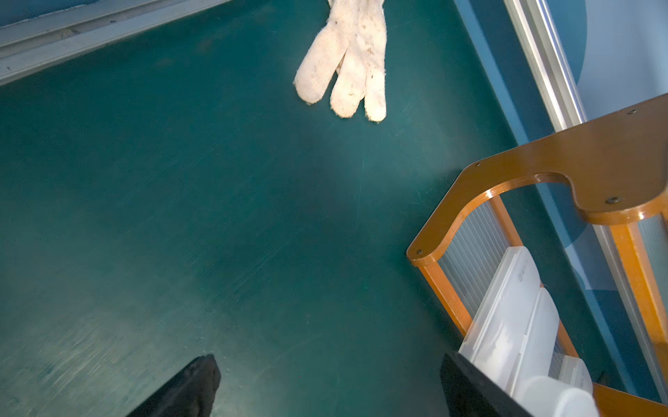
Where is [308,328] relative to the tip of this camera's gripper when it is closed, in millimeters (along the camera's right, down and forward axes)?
(-18, 33, 107)

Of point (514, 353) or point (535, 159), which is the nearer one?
point (535, 159)

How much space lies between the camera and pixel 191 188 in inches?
6.70

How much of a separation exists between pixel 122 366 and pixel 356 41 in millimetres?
319

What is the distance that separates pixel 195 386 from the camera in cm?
7.8

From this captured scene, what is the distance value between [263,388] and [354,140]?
8.83 inches

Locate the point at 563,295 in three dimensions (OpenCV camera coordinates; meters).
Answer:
(0.460, 0.127, 0.457)

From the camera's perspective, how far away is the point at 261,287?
18.7 cm

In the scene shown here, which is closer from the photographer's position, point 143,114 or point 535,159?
point 143,114

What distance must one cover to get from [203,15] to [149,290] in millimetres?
199

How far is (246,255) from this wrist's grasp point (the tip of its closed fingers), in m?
0.11

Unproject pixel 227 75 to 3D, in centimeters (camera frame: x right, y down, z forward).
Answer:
(-8.3, -11.4, 18.9)

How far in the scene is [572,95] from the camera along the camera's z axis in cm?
31.7

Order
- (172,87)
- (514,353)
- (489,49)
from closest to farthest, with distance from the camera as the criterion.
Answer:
(172,87)
(514,353)
(489,49)

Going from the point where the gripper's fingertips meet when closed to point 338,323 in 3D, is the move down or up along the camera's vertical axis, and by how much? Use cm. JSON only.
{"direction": "down", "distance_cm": 3.4}

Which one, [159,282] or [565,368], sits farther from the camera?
[565,368]

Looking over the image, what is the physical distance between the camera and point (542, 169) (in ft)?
0.72

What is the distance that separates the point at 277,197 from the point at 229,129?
6.3 centimetres

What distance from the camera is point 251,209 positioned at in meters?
0.19

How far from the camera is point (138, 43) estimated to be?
163 millimetres

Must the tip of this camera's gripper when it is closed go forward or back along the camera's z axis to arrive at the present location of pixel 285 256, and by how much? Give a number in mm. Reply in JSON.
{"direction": "forward", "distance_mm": 104}

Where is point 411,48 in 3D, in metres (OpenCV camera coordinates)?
(0.104, -0.213, 0.299)

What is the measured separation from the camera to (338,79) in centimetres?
23.2

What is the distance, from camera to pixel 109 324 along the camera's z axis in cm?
14.3

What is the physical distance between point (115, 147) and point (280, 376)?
0.634 ft

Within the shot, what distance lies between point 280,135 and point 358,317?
6.90 inches

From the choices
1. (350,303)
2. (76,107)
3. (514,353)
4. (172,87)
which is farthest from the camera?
(514,353)
